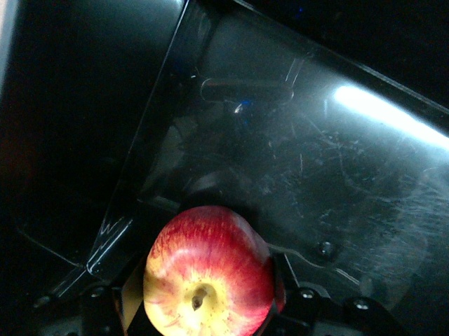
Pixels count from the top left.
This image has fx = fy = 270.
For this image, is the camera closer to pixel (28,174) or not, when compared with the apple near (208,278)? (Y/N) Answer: Y
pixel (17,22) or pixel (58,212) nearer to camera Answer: pixel (17,22)
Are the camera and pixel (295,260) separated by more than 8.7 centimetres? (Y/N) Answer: Y
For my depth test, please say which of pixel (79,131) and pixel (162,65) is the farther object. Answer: pixel (162,65)
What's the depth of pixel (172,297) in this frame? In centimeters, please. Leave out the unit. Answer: 12.9
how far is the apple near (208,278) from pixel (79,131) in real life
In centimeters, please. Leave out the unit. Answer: 9.0
